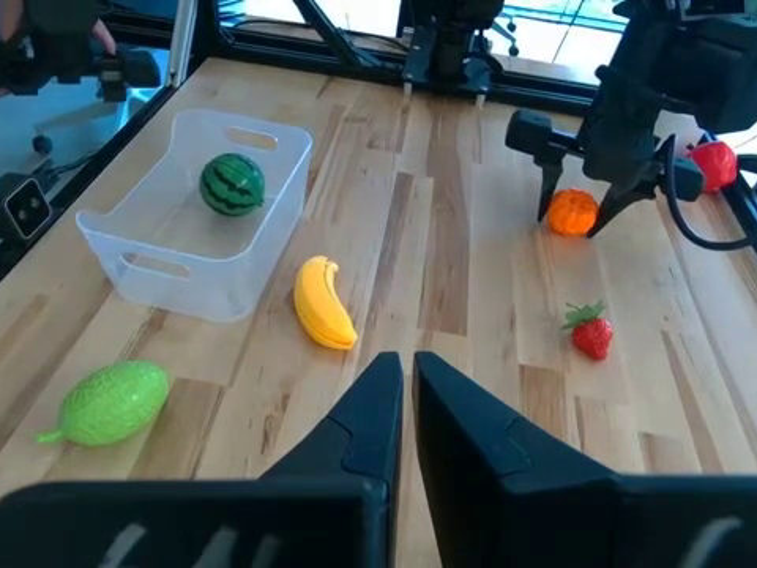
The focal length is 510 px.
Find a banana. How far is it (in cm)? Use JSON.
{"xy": [324, 316], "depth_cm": 41.0}
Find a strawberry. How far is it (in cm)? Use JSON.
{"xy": [590, 325], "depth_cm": 43.4}
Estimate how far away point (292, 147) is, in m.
0.492
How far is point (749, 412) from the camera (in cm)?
41.6
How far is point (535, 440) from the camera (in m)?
0.067
